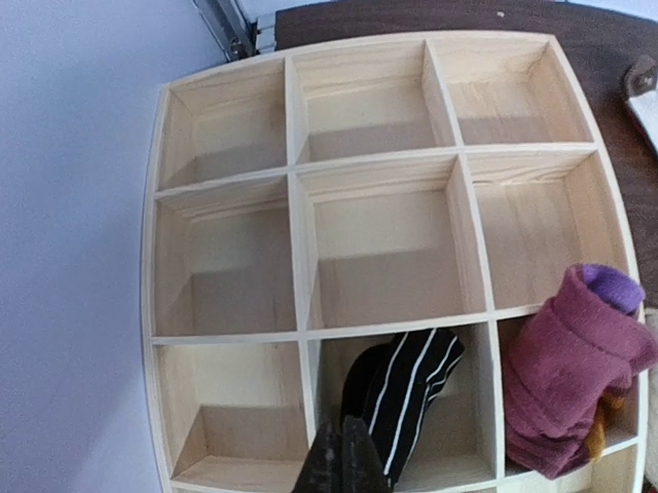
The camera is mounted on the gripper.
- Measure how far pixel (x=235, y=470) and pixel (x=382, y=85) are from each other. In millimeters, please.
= 267
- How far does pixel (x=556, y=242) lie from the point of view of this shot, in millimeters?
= 190
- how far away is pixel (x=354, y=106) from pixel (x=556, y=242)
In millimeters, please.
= 162
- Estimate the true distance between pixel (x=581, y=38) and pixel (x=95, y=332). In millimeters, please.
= 422
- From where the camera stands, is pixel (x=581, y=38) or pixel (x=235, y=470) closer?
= pixel (x=235, y=470)
